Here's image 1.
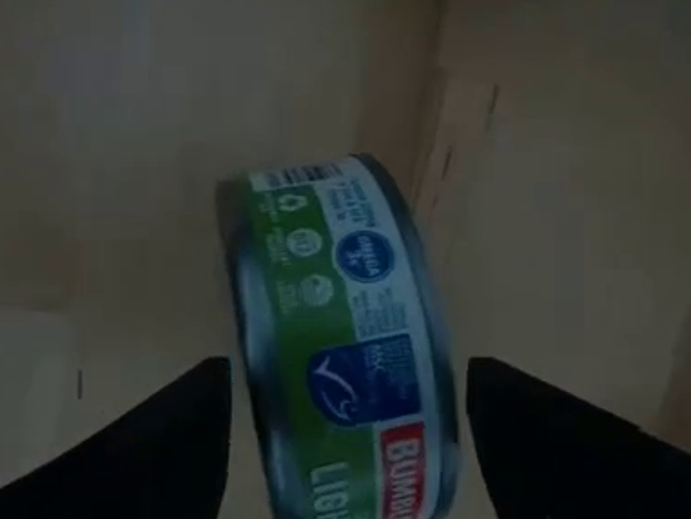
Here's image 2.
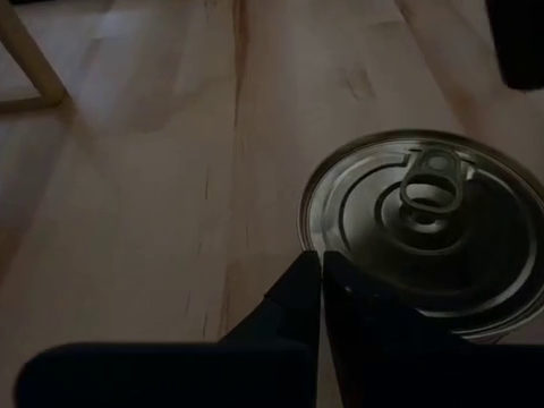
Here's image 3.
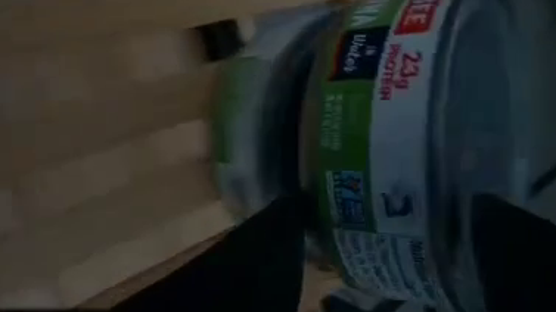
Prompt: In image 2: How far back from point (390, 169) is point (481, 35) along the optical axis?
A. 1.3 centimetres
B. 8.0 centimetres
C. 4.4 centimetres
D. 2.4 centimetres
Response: B

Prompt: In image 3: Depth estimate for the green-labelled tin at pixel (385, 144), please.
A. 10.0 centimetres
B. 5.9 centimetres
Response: A

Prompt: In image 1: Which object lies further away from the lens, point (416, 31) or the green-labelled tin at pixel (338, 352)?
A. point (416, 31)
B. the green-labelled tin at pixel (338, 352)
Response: A

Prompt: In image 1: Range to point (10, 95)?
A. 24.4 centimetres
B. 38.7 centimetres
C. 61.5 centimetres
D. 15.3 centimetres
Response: D

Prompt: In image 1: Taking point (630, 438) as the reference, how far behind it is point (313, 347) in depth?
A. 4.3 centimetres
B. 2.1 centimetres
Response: B

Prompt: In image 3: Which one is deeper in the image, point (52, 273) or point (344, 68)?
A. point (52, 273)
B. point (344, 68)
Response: A

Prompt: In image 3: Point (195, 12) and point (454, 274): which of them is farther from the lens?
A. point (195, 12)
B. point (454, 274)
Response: A

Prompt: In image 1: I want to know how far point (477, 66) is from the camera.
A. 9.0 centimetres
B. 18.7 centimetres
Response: B

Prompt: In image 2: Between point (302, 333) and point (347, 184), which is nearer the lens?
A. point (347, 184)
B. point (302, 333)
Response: B

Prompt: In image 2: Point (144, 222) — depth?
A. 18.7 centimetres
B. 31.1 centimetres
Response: A

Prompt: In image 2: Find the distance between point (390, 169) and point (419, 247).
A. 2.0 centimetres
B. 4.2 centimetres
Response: B

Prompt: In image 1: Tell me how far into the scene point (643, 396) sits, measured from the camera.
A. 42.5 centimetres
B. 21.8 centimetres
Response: B

